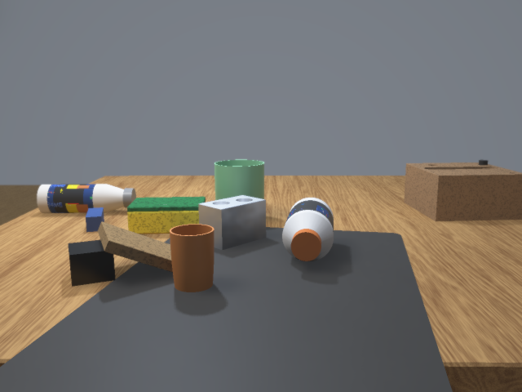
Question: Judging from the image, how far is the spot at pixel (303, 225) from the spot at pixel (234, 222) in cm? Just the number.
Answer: 10

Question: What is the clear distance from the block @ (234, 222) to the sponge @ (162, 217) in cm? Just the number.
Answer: 3

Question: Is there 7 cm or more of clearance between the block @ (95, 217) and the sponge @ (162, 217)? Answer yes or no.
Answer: no

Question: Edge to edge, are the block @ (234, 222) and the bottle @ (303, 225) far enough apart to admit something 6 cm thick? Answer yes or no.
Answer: no

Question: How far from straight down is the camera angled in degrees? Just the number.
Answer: 78

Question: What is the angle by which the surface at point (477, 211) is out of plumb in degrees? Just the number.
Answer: 0

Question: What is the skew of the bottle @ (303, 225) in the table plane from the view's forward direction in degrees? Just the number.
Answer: 8

